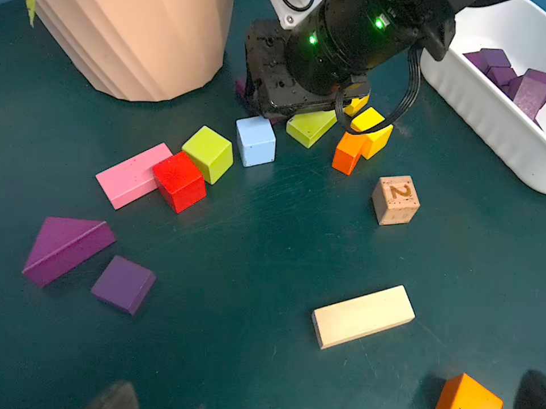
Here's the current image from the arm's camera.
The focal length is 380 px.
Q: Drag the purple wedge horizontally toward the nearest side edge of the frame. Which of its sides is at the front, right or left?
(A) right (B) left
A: B
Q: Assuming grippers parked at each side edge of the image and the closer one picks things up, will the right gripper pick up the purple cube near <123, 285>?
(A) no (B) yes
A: A
